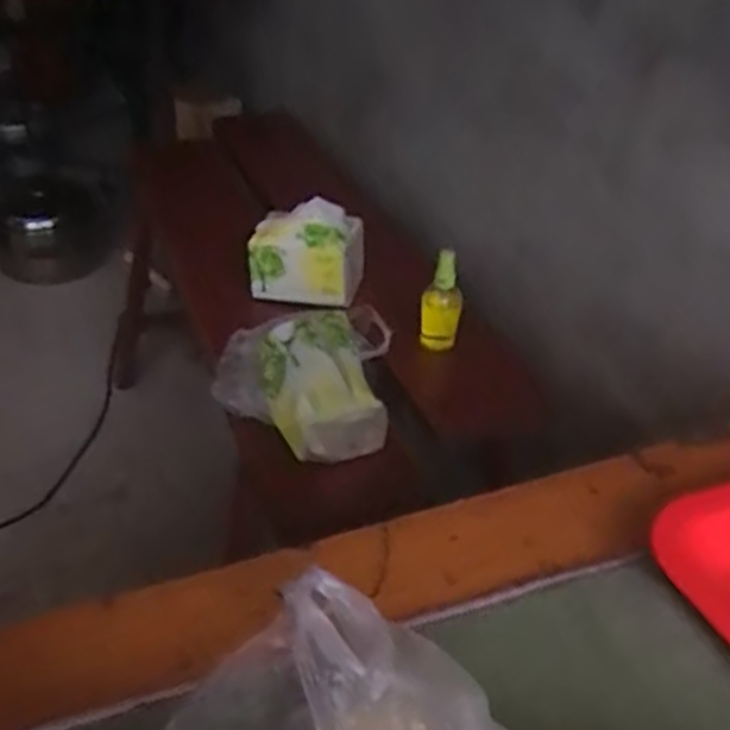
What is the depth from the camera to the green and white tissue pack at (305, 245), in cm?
108.6
